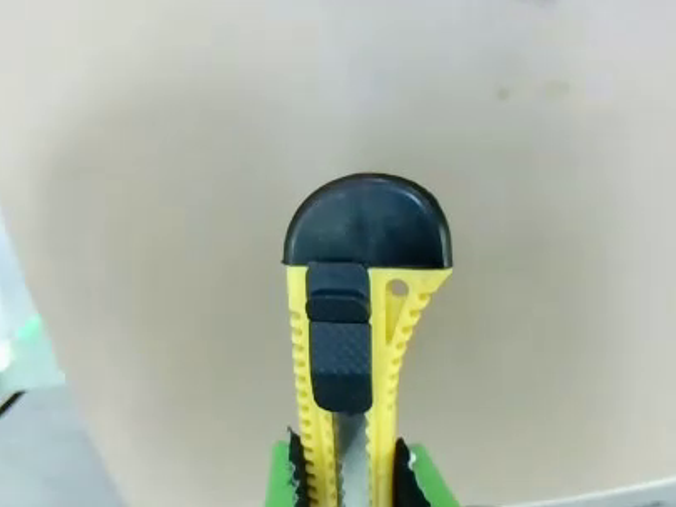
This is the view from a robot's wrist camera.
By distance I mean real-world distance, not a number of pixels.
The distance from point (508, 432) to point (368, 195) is 21.8 centimetres.
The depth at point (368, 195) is 12.6 centimetres.
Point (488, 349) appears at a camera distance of 28.4 centimetres.
